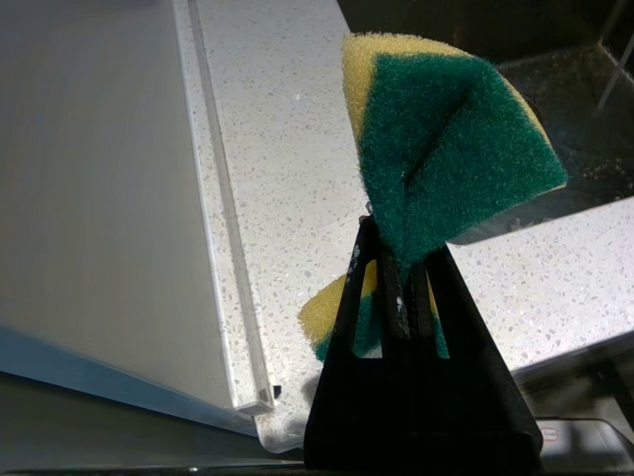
Which one's further back, pixel (208, 266) or pixel (246, 393)?
Looks like pixel (208, 266).
which is deeper pixel (520, 345) or pixel (512, 41)
Pixel (512, 41) is the more distant one.
Pixel (532, 336) is less than 20cm from camera, true? True or false?
False.
Checking: how far is pixel (564, 287) from my camera right now?
Its depth is about 31cm.
Camera-to-pixel (293, 431) range?
Close to 28cm.
Measure pixel (520, 345) to pixel (293, 431), straight line.
Around 17cm.
Find the distance between pixel (564, 287) and pixel (208, 266).
I'd say 26cm.
